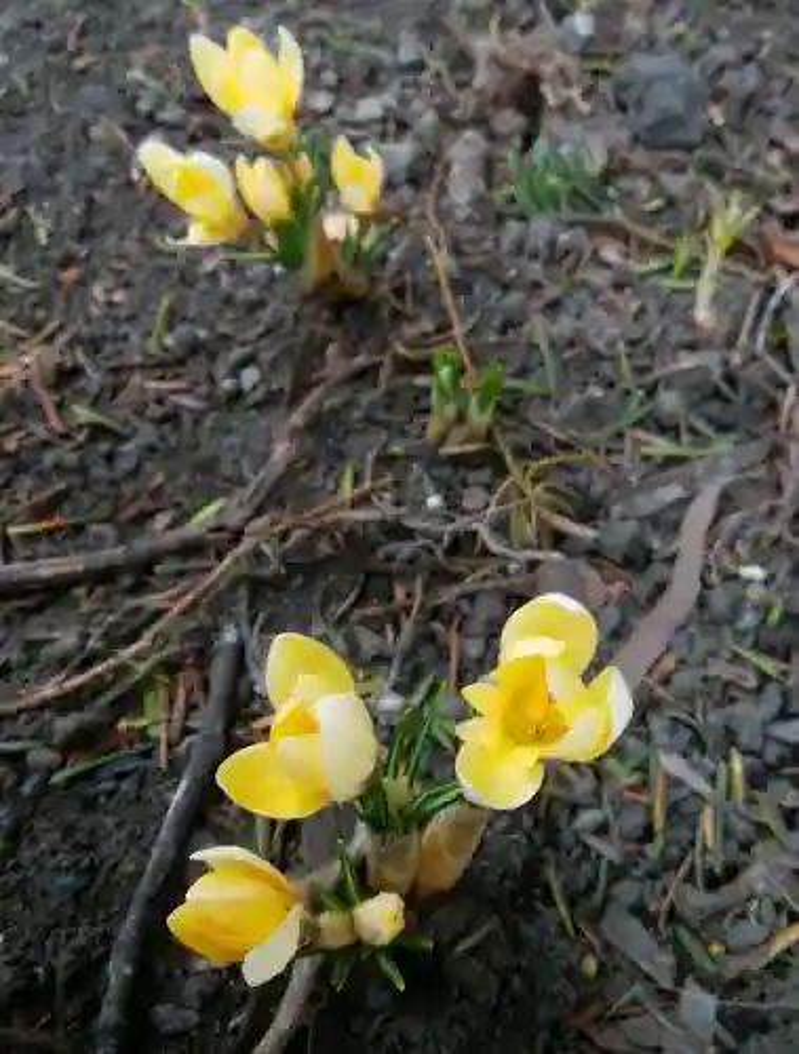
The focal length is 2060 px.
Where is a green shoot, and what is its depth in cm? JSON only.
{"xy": [717, 251], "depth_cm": 63.2}
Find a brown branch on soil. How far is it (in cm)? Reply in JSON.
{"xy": [675, 591], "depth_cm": 57.3}
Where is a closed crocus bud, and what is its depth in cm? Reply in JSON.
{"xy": [241, 913], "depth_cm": 45.1}
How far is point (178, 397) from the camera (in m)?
0.621
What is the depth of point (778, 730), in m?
0.547
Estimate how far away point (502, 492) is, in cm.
59.2
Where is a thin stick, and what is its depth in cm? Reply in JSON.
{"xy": [450, 298], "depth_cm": 63.6}
